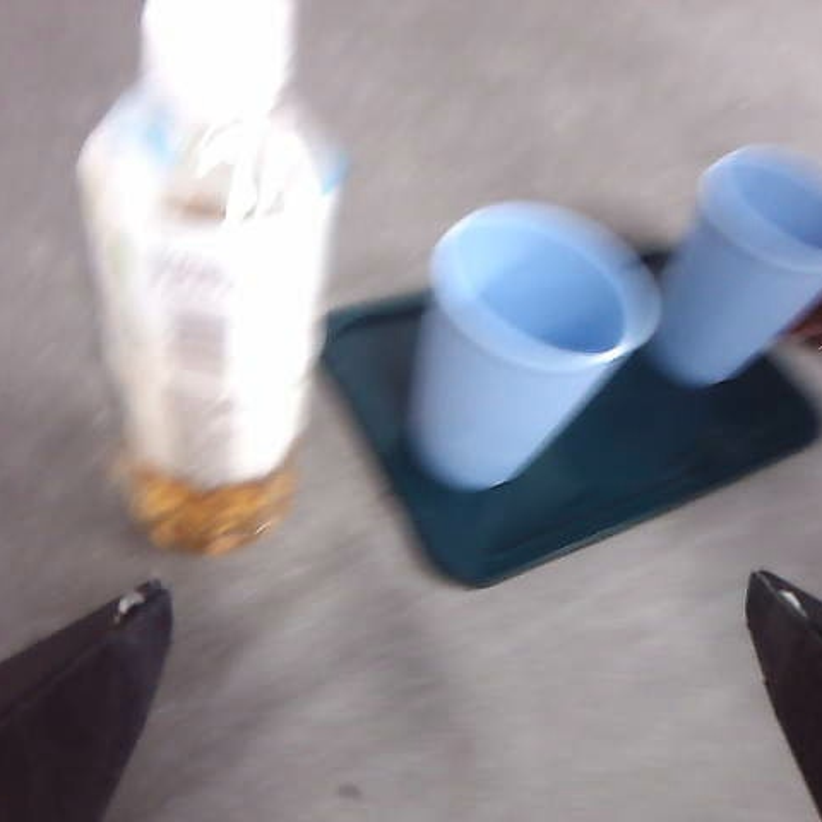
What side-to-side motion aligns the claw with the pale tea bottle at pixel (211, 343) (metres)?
0.068 m left.
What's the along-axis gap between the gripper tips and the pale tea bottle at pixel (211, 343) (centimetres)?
9.7 cm.
